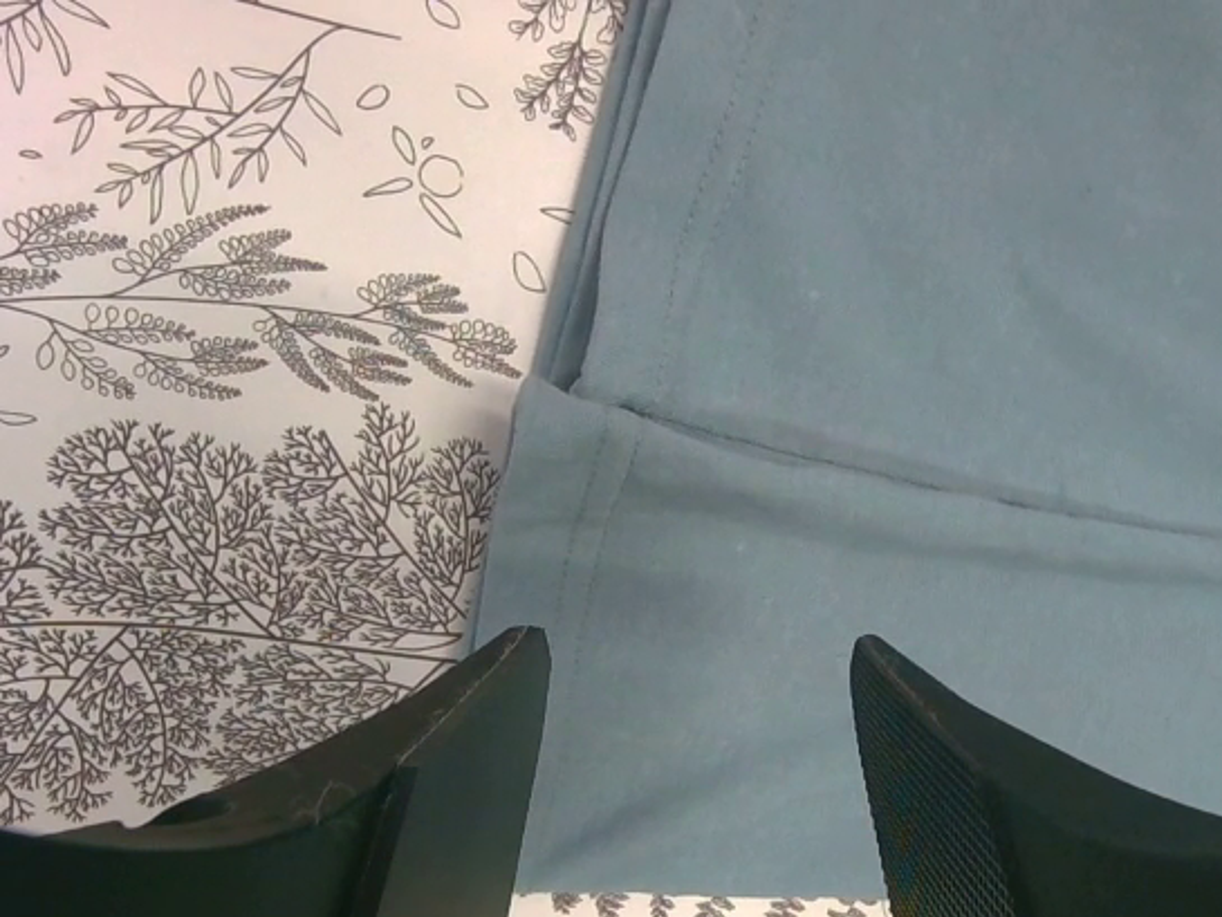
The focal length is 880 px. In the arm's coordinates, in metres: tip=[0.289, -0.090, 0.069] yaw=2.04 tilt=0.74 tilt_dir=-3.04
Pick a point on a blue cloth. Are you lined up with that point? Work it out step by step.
Blue cloth: at (998, 330)
Going straight down, the gripper lands at: (620, 580)
Gap right in the image ~ 0.093 m
Gap up in the image ~ 0.057 m
Image right, in the arm's axes = (cos(yaw), sin(yaw)) = (cos(2.04), sin(2.04)) = (-0.452, 0.892)
Image up, in the arm's axes = (-sin(yaw), cos(yaw)) = (-0.892, -0.452)
Move = gap right * image right + gap up * image up = 0.093 * (-0.452, 0.892) + 0.057 * (-0.892, -0.452) = (-0.093, 0.057) m
New position = tip + move = (0.289, -0.090) + (-0.093, 0.057) = (0.196, -0.033) m
Length of the move = sqrt((-0.093)**2 + 0.057**2) = 0.109 m
Lined up (within 0.02 m)? 0.109 >= 0.02, so no
